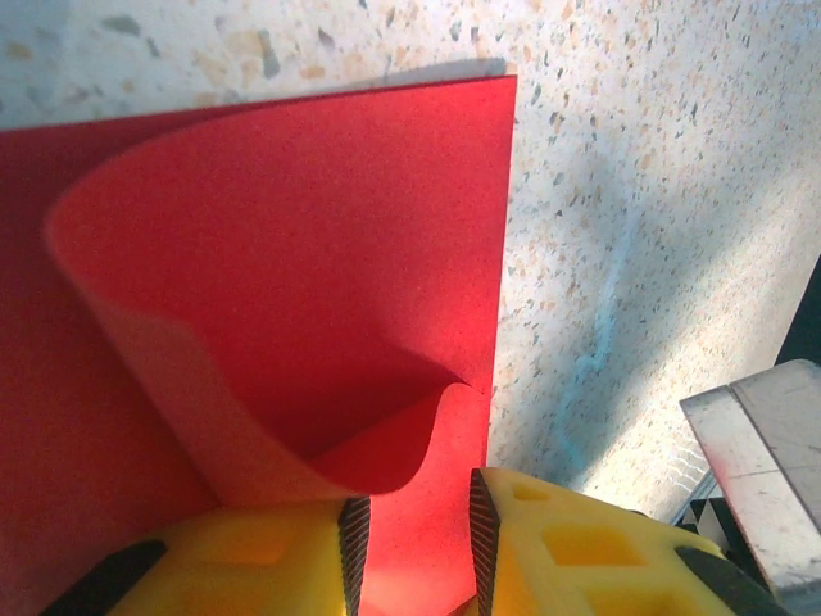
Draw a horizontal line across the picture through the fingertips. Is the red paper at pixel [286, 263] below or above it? above
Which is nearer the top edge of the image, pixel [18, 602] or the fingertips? the fingertips
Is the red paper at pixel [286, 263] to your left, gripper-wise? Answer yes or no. yes
